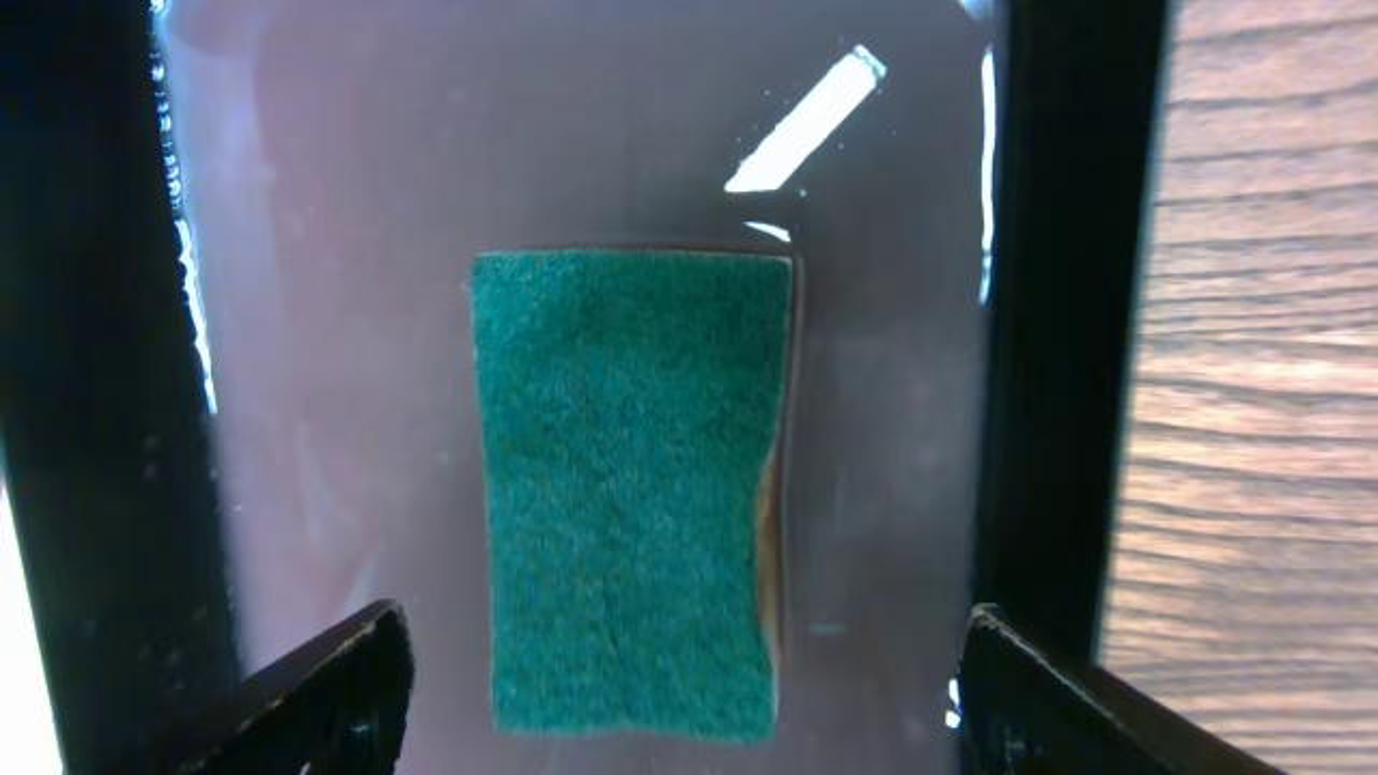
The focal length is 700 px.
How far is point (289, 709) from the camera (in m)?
0.067
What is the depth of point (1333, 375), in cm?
14.2
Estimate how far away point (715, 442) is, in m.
0.119
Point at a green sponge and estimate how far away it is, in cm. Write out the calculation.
Location: (629, 336)
Edge pixels: (615, 729), (633, 253)
Size in the image = sqrt((633 - 615)^2 + (729 - 253)^2) = 476 px
Actual size ≈ 8.7 cm
Depth = focal length * actual size / size in the image = 700 * 8.7 / 476 = 12.8 cm
